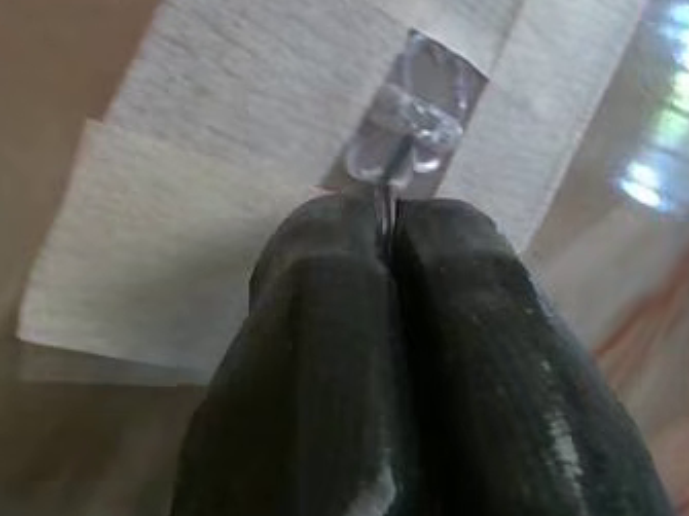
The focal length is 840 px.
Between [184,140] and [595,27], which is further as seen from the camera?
[595,27]

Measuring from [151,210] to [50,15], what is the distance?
0.027 metres

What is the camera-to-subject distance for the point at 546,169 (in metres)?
0.146

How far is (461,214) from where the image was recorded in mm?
96

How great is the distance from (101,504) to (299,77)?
0.064m

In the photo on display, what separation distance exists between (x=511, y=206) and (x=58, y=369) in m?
0.080

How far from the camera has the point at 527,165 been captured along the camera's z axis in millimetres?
142

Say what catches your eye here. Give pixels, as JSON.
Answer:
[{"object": "clear hook", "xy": [410, 124]}]

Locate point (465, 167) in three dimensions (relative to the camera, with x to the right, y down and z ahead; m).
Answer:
(0.019, -0.014, 0.132)

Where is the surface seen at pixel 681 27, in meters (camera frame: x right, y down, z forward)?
(0.062, -0.042, 0.152)

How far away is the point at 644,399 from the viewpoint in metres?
0.238

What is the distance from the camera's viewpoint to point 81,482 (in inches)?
4.35

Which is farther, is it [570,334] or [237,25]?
[237,25]

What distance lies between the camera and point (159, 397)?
11.2cm

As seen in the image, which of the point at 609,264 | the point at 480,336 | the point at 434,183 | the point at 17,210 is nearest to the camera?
the point at 480,336

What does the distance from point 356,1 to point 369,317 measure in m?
0.052

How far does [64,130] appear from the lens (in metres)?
0.087

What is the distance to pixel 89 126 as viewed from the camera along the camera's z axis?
3.48 inches
